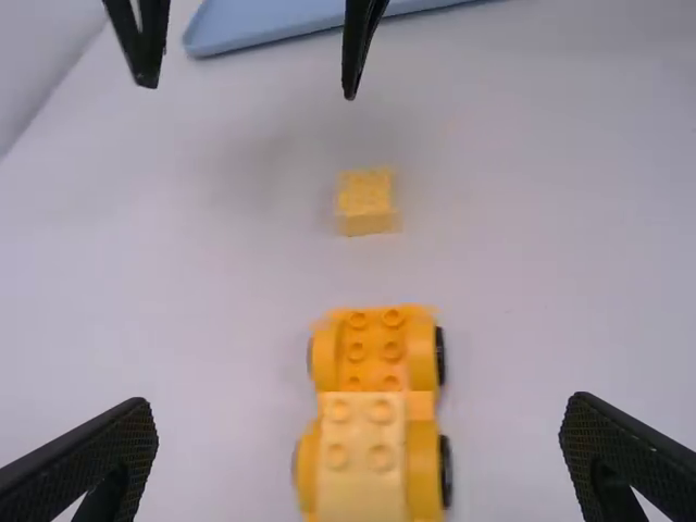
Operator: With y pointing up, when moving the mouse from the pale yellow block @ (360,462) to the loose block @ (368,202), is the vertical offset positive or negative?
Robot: positive
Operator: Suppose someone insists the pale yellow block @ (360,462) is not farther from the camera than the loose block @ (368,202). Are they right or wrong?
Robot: right
